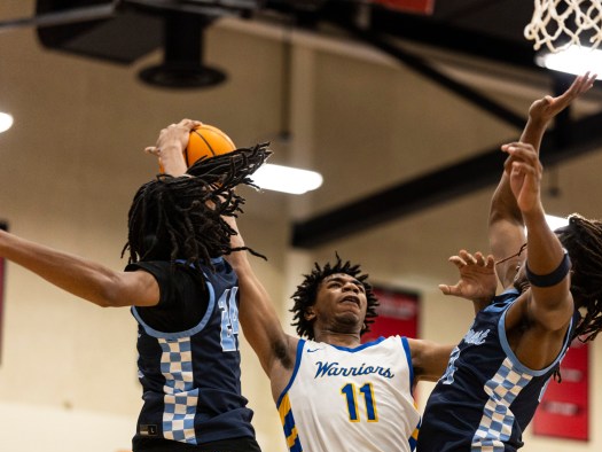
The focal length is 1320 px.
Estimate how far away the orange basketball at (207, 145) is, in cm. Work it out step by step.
Edges: (185, 158), (233, 141)
Physical span ≈ 22.5 cm
Span in the image = √((233 − 185)² + (158 − 141)²) = 51 px
Depth = focal length × physical span / span in the image = 1320 × 22.5 / 51 = 582.4 cm
